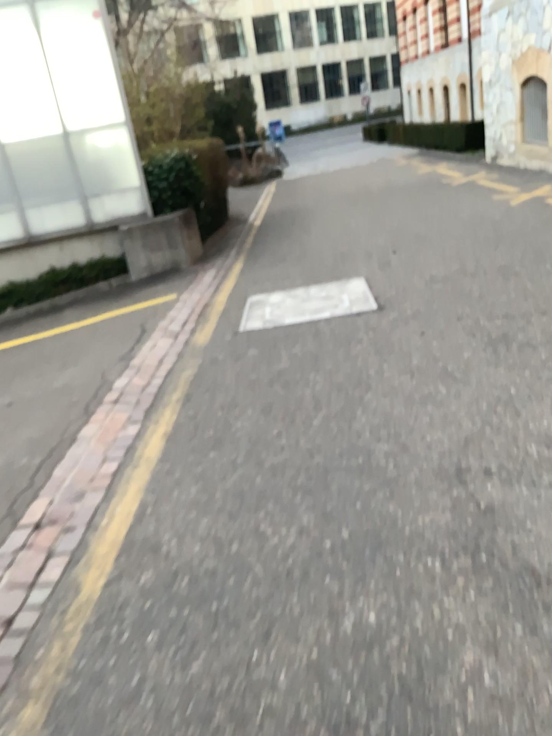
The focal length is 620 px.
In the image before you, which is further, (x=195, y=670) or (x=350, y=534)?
(x=350, y=534)

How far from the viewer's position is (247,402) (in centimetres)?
356

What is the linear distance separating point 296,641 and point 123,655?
53 centimetres

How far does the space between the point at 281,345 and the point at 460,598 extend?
2676 mm

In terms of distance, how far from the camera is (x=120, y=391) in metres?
4.07

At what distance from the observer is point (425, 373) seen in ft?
11.4

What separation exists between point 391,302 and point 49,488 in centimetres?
289

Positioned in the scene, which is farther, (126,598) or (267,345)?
(267,345)

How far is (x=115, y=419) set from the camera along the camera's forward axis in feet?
11.9

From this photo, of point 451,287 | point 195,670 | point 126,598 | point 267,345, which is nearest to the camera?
point 195,670

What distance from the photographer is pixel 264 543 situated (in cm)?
229

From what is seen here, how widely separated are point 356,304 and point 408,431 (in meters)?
2.12

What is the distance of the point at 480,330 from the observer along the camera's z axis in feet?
12.9

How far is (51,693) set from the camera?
1.80 meters

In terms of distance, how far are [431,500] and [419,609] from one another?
0.56 metres

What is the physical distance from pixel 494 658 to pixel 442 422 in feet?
4.52

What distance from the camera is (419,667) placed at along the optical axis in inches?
64.7

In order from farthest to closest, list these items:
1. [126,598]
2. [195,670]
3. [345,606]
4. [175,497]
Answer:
[175,497] > [126,598] > [345,606] > [195,670]

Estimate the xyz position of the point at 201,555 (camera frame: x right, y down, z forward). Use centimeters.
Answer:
(-27, 72, 229)

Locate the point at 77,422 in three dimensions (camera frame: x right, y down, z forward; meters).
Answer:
(-1.16, 0.37, 3.67)

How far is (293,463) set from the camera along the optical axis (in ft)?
9.23

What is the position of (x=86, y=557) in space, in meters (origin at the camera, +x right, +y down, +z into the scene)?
(-0.73, 0.77, 2.40)
